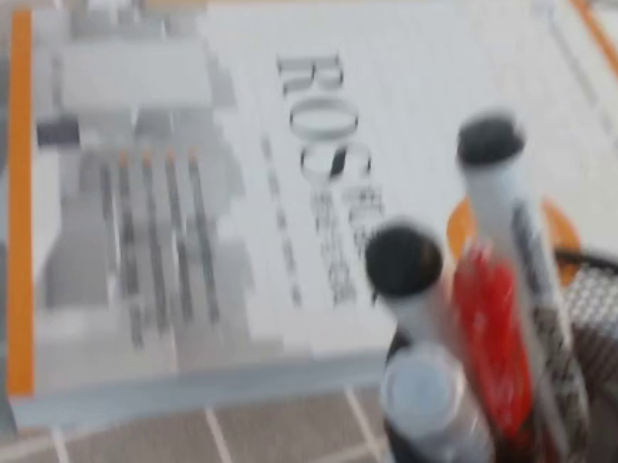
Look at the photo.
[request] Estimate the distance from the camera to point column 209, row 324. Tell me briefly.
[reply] Roughly 295mm from the viewpoint.
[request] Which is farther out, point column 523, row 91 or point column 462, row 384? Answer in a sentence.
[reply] My answer is point column 523, row 91.
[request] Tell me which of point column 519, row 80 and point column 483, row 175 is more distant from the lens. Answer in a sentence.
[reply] Point column 519, row 80, it's more distant.
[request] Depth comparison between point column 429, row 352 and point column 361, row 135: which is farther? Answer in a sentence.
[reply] That's point column 361, row 135.
